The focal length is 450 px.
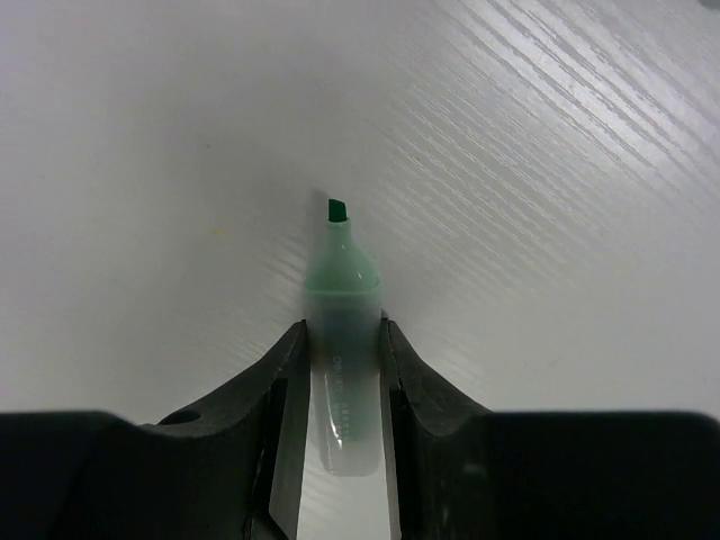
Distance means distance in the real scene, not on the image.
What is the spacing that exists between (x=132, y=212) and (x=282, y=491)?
9.9 centimetres

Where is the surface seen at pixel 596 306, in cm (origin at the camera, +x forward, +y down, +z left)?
(14.3, 1.1, -7.6)

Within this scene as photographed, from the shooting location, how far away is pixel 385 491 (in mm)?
183

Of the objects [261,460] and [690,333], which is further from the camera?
[690,333]

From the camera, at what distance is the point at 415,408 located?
77 millimetres

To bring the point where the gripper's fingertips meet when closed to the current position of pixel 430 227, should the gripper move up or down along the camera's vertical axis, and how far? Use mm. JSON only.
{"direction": "up", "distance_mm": 33}

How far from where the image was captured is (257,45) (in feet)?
0.39

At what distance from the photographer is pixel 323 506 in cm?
19.0

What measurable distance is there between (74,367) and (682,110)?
21.6cm

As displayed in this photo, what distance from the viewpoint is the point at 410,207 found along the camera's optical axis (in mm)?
133

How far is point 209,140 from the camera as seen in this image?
0.13 meters

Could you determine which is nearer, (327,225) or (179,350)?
(327,225)

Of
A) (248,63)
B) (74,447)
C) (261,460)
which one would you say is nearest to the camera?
(74,447)

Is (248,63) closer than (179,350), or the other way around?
(248,63)

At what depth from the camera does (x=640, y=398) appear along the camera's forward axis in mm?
156

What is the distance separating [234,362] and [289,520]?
0.235 ft

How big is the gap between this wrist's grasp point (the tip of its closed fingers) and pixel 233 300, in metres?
0.04

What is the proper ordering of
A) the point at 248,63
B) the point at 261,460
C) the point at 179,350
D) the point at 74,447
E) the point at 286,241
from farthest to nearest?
the point at 179,350 → the point at 286,241 → the point at 248,63 → the point at 261,460 → the point at 74,447

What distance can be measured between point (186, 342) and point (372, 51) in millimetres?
115

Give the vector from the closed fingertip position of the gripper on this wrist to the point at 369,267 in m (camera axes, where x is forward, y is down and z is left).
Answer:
(-0.009, -0.021, -0.008)

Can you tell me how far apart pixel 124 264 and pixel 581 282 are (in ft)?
0.49

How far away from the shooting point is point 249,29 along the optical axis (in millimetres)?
117

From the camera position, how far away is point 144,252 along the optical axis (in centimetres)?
14.6

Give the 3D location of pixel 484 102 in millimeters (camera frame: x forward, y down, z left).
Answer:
(120, -46, -33)

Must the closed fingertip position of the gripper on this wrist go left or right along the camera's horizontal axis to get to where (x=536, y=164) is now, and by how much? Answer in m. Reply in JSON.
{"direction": "right", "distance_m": 0.055}

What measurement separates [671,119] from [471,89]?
0.06 metres

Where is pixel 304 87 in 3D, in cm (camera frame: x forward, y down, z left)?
(12.2, -5.1, 1.6)
